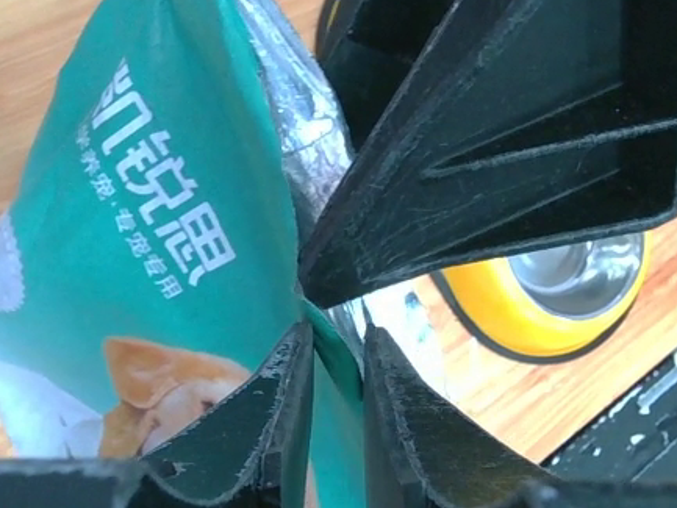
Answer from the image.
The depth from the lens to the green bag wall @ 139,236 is 18.8 cm.
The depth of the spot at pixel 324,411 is 17.2 cm.
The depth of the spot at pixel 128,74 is 17.3 cm.
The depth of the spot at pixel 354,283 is 14.0 cm.
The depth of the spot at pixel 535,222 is 14.4 cm.
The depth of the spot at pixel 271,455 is 8.0 cm.
